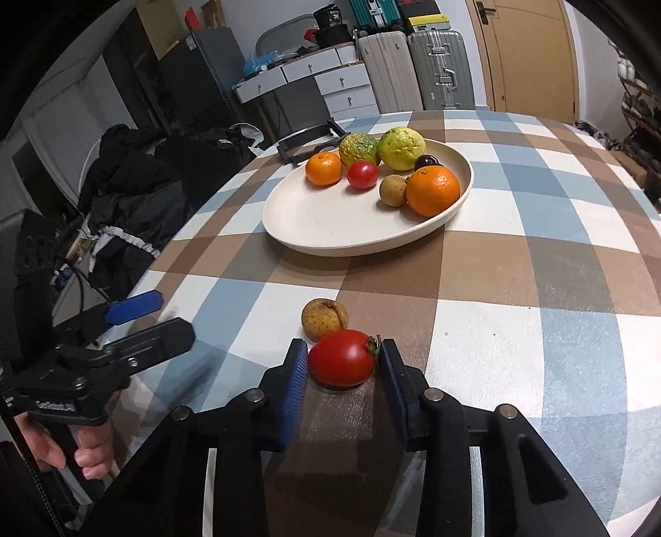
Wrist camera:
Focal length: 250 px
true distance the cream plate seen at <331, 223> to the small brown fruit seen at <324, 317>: 11.1 cm
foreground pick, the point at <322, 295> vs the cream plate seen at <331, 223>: the point at <322, 295>
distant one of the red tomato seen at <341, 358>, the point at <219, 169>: the point at <219, 169>
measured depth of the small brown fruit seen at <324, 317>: 13.2 cm
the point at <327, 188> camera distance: 26.3 cm
